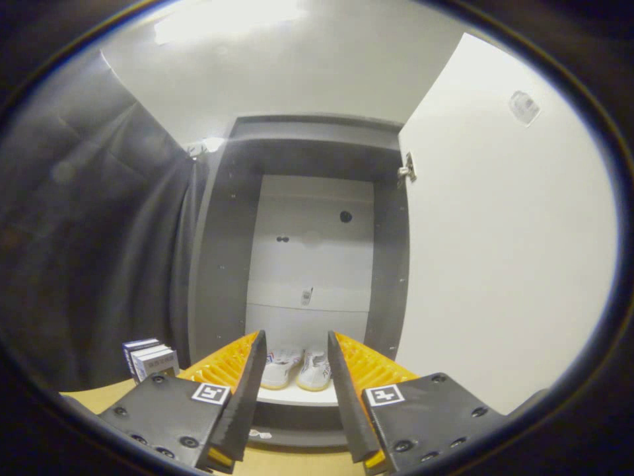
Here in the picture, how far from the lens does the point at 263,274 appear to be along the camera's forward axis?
57.2cm

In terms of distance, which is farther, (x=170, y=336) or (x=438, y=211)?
(x=170, y=336)

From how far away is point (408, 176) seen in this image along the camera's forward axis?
1.192 feet

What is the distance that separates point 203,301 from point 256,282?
0.266 metres

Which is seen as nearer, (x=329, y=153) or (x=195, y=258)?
(x=195, y=258)

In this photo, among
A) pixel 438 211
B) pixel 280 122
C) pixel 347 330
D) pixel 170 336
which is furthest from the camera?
pixel 170 336

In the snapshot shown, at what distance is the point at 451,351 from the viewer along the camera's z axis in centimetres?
18.3

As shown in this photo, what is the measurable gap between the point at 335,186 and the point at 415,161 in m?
0.341

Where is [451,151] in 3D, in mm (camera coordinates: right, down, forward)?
(185, -137, 233)

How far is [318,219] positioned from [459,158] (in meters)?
0.452

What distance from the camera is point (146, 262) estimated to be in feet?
2.181

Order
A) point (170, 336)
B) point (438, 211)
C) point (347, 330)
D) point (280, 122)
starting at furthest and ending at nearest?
point (170, 336) → point (347, 330) → point (280, 122) → point (438, 211)

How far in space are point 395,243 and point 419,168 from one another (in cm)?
18.7

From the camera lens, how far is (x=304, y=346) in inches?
20.74

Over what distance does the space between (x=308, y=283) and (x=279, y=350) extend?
0.734ft

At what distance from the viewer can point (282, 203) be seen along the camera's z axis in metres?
0.636

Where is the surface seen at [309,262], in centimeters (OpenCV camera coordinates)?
(-2.1, 7.8, 58.9)

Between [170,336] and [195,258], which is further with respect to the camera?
[170,336]

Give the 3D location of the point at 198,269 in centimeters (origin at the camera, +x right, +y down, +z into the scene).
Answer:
(-17.8, 5.3, 28.8)

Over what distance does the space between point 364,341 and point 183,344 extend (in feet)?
2.355

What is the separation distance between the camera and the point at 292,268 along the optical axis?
1.909 feet

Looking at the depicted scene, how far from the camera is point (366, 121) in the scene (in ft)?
1.288

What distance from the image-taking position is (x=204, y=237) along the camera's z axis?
30.3 centimetres
